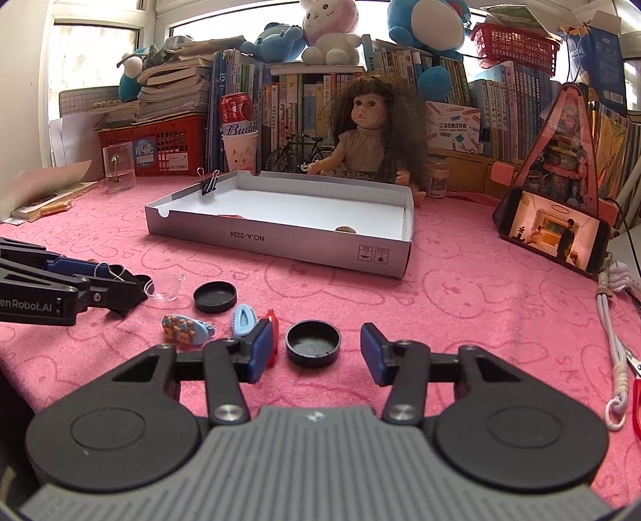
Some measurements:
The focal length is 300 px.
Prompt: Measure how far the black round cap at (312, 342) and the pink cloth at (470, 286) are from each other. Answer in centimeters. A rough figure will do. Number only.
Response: 17

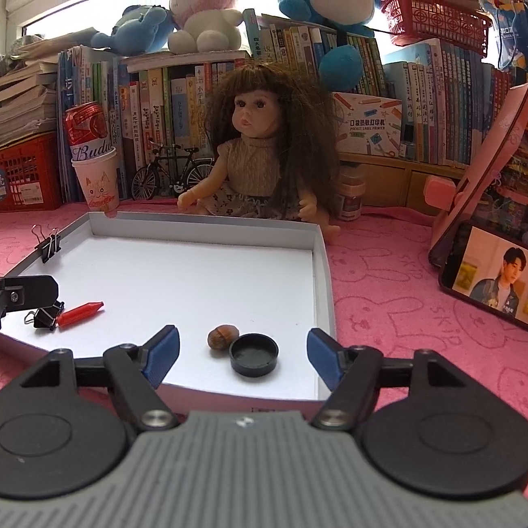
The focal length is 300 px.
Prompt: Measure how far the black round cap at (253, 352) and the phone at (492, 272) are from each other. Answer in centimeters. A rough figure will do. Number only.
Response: 26

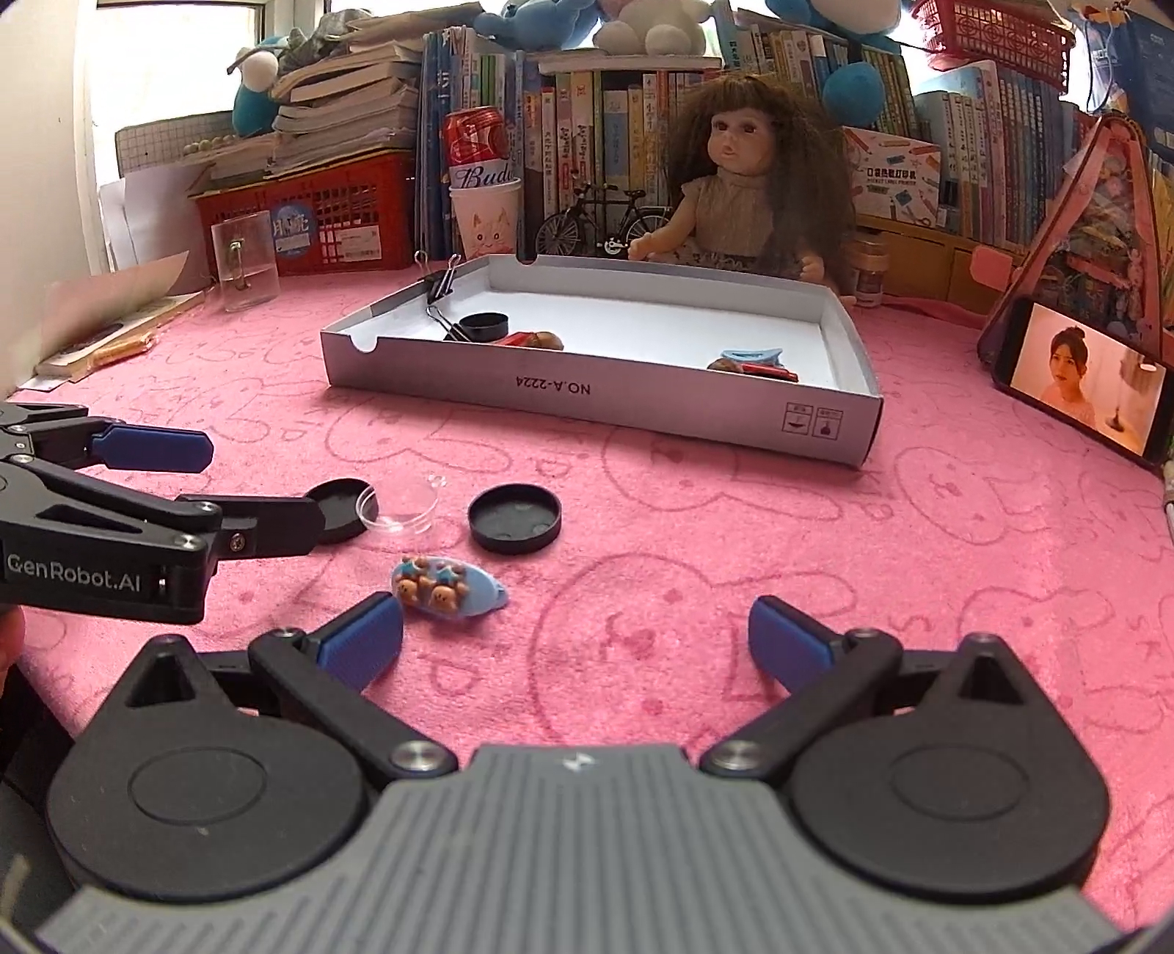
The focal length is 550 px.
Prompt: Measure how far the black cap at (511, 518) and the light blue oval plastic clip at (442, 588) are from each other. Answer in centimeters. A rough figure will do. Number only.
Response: 5

